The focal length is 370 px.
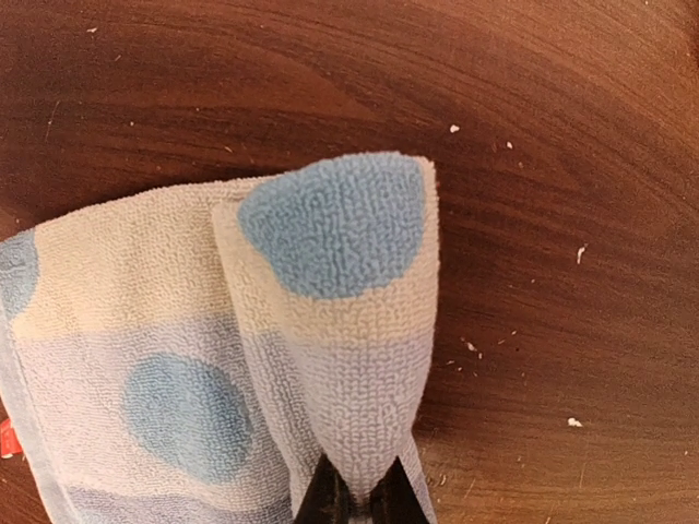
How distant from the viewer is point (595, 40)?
12.5 cm

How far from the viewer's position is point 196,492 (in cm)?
9.8

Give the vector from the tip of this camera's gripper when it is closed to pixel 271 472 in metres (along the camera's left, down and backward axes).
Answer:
(0.027, 0.010, -0.005)

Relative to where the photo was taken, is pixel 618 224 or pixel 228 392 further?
pixel 618 224

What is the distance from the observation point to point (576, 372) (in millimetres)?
123

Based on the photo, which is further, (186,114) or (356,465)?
(186,114)

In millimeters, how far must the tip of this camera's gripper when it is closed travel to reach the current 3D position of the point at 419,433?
36

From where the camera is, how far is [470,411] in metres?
0.121

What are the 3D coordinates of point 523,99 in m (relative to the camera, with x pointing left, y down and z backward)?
(-0.064, -0.061, -0.122)

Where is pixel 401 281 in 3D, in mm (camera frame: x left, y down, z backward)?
(-9, 4, -68)

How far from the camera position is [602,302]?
0.124 metres

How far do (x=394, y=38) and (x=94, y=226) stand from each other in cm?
12.3

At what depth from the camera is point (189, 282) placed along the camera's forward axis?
0.331ft

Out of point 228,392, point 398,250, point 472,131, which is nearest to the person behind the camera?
point 398,250

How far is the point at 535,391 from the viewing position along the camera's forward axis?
12.2 centimetres

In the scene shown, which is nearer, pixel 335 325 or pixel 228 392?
pixel 335 325

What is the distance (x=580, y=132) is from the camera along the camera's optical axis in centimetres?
12.3

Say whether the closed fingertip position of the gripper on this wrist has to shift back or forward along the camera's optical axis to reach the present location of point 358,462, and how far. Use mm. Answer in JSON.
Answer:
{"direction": "back", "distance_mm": 22}

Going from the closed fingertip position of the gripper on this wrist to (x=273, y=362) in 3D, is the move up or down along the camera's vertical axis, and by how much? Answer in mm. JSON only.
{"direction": "up", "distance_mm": 29}

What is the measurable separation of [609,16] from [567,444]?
0.201 m

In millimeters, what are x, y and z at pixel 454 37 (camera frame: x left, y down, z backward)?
(-38, -85, -121)

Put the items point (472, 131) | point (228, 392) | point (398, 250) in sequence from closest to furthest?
point (398, 250) < point (228, 392) < point (472, 131)

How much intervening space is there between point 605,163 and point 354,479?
5.70 inches

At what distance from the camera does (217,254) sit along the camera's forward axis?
101 millimetres

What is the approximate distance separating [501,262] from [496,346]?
3.0cm

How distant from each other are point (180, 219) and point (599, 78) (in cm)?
17.4

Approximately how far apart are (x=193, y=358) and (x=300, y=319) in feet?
0.161
